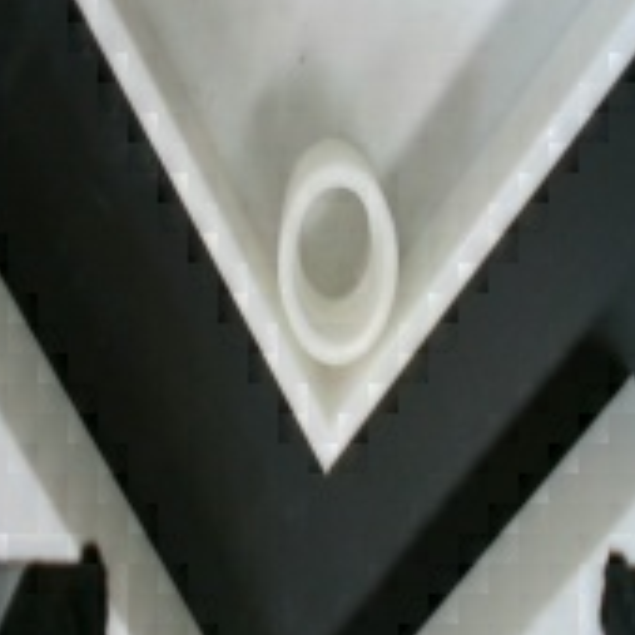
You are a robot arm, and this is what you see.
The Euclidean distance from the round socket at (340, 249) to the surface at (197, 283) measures 51 mm.
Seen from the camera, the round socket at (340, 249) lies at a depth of 210 mm.
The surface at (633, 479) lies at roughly 216 mm from the camera.
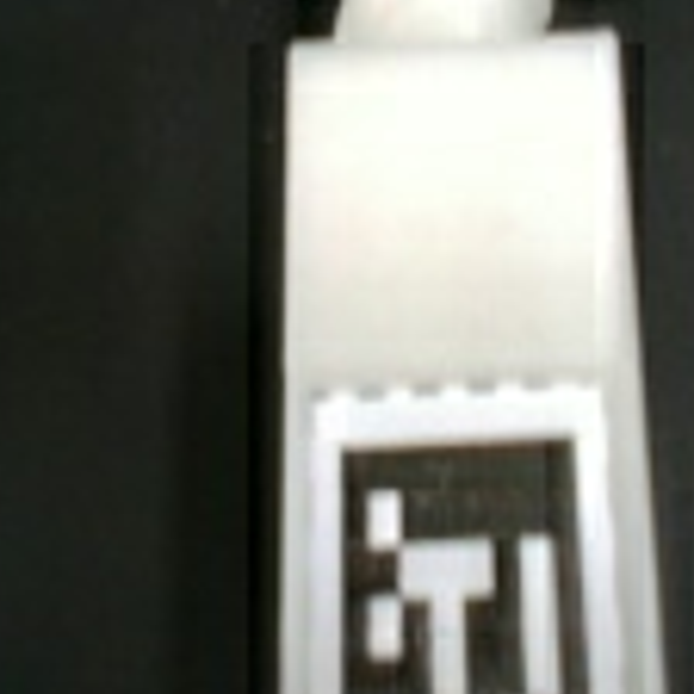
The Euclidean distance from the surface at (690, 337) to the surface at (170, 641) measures 64 mm.
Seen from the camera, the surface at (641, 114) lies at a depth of 121 mm.
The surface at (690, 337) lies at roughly 115 mm from the camera.
